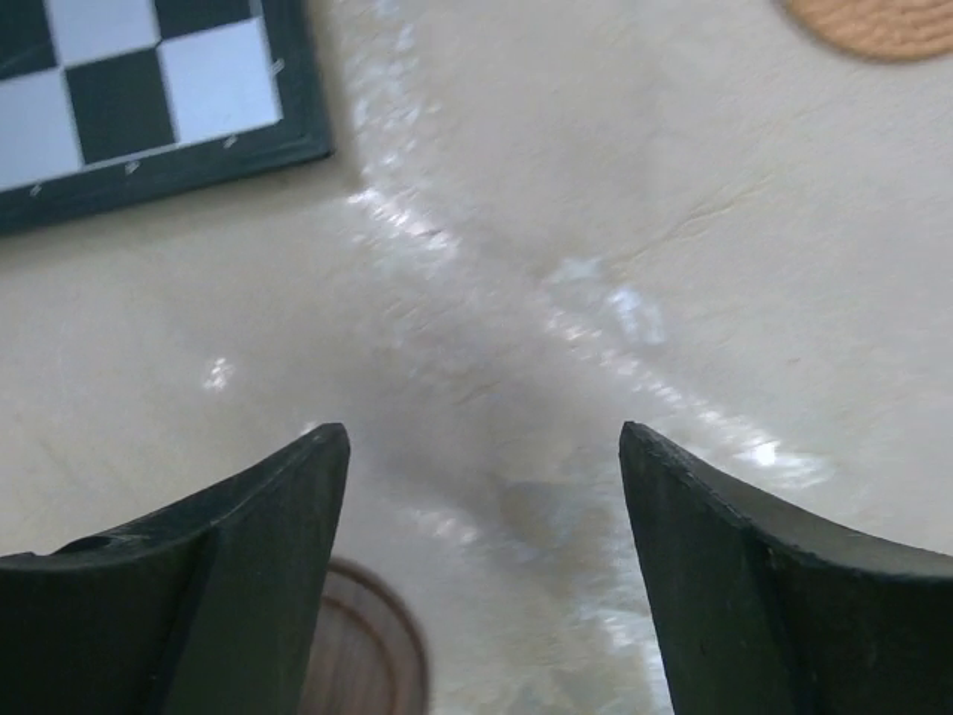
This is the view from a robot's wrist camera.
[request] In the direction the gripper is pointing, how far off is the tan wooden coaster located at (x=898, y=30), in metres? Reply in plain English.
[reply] Only counting the approach direction, the tan wooden coaster located at (x=898, y=30) is forward of the fingertip plane by 0.131 metres.
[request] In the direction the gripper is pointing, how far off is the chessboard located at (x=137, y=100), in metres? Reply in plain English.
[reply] Only counting the approach direction, the chessboard located at (x=137, y=100) is forward of the fingertip plane by 0.113 metres.
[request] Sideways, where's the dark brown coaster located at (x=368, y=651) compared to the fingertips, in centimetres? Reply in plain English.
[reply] I need to move sideways to line up with the dark brown coaster located at (x=368, y=651), and the move is 4.2 centimetres to the left.
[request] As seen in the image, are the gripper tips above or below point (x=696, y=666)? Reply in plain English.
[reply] The gripper tips appear above point (x=696, y=666) in the image.
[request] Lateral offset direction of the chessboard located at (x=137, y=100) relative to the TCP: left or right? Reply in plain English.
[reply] In this image, the chessboard located at (x=137, y=100) sits on the gripper's left.
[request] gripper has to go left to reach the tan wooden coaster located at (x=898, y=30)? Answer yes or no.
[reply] No
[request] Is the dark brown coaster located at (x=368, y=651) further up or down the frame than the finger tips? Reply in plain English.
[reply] In the frame, the dark brown coaster located at (x=368, y=651) appears further down.
